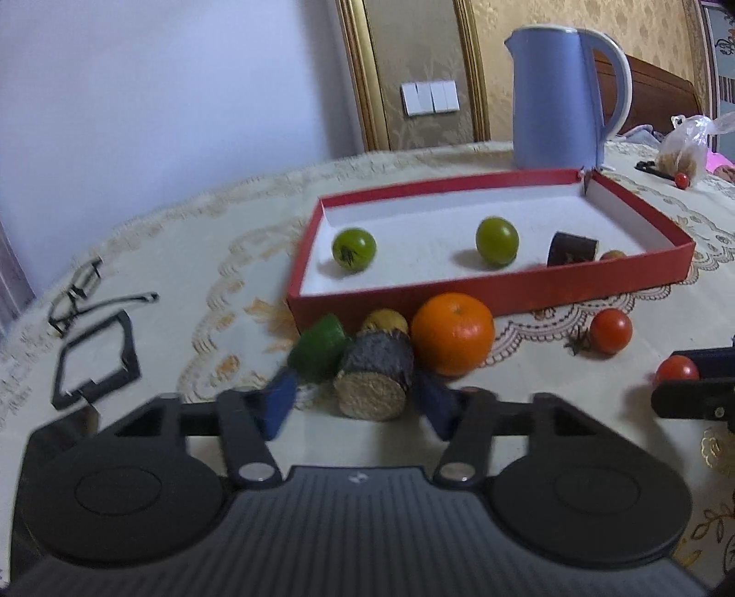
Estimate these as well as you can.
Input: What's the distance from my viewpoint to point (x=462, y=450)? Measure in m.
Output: 0.067 meters
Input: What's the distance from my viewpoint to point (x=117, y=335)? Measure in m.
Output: 0.256 meters
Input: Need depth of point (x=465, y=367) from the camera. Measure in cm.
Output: 16.1 centimeters
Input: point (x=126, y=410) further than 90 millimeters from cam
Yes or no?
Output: yes
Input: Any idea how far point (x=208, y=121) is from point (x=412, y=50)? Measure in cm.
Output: 59.3 centimeters
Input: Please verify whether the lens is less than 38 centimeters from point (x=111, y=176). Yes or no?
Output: no
